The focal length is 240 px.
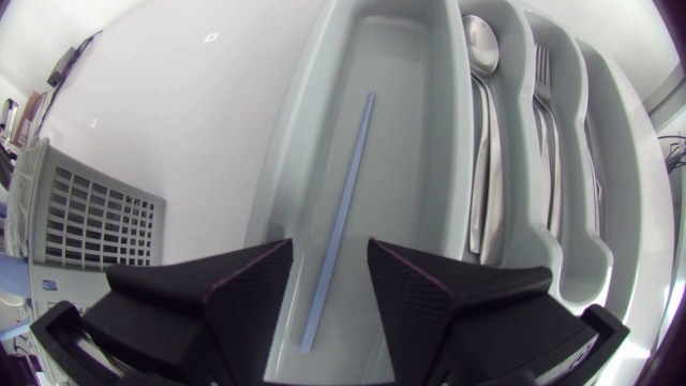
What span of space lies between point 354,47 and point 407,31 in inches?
2.15

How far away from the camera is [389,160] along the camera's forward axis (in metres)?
0.15

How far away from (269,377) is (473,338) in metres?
0.14

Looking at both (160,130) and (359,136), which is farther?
(160,130)

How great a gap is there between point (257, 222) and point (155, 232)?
11.6cm

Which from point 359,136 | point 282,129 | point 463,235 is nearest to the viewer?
point 463,235

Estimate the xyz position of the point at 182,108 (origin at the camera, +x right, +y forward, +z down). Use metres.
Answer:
(-0.144, 0.194, -0.069)

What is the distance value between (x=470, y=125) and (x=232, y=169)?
154 mm

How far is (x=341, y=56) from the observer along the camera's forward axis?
164mm

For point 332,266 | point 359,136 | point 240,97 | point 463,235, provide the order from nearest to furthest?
point 463,235 → point 332,266 → point 359,136 → point 240,97

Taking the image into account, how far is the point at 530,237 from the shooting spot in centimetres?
10.1

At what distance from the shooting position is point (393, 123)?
0.522 feet

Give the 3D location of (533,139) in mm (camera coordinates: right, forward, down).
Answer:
(133, 120, -27)

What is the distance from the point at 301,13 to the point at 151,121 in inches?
7.67

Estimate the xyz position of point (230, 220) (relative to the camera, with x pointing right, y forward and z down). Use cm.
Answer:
(-7.0, 15.5, 2.7)

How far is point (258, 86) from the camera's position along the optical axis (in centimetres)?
18.7

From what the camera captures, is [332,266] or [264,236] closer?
[264,236]

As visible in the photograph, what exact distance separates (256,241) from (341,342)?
8.3 cm

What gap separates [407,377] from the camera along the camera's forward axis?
0.218 ft

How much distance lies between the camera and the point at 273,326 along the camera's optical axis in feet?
0.33

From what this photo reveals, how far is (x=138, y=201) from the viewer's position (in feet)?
0.44

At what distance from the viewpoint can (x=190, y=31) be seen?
0.24 meters

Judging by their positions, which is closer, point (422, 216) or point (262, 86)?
point (422, 216)
